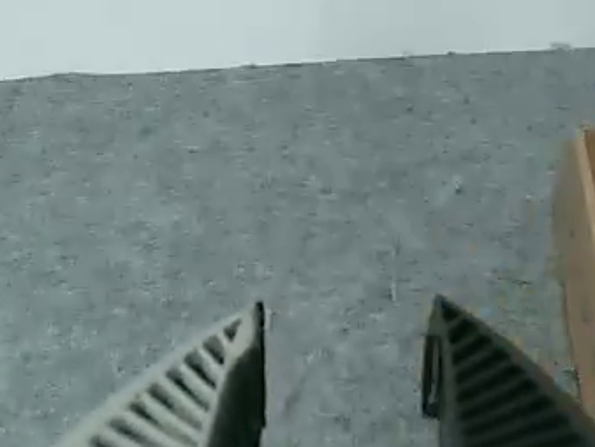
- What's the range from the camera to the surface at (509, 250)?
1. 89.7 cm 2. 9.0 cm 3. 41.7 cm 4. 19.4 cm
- 3. 41.7 cm
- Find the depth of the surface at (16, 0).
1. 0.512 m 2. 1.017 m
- 1. 0.512 m
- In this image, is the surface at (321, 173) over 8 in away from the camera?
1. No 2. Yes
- 2. Yes
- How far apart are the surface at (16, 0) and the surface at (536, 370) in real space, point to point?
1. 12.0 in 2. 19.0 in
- 2. 19.0 in
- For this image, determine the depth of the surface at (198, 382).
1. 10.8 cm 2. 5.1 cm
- 1. 10.8 cm
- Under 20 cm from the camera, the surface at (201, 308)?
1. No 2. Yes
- 1. No
